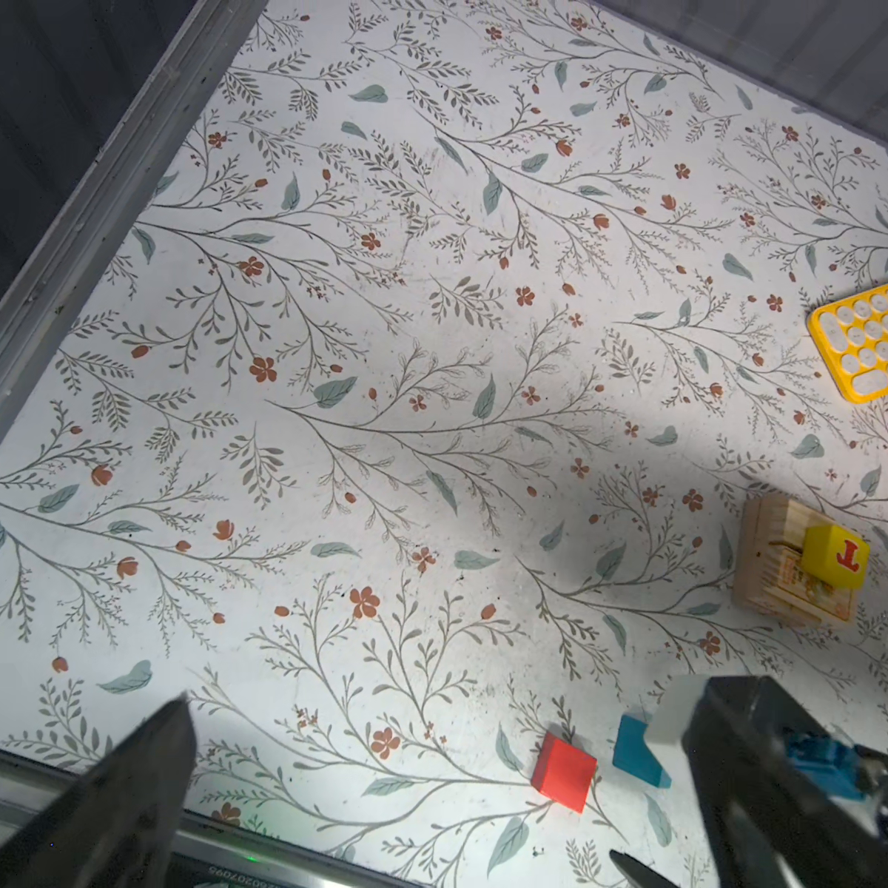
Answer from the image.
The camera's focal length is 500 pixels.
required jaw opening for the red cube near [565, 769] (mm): 34
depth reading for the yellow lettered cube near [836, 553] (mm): 321
